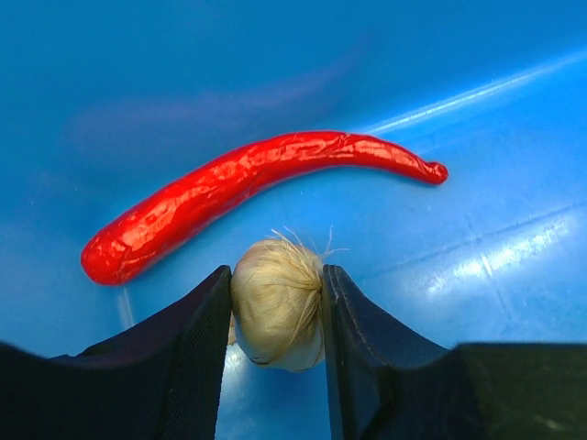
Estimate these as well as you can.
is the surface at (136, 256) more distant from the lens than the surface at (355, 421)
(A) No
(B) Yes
B

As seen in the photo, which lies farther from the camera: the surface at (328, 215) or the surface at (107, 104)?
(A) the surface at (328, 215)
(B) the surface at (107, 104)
A

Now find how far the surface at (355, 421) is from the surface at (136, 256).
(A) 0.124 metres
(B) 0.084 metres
A

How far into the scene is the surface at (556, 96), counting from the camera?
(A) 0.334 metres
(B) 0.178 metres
B

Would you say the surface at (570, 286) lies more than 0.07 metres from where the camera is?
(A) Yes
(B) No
A

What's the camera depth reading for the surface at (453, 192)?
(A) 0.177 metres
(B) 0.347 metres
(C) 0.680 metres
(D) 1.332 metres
A

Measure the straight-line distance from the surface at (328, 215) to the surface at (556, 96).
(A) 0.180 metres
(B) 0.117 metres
B

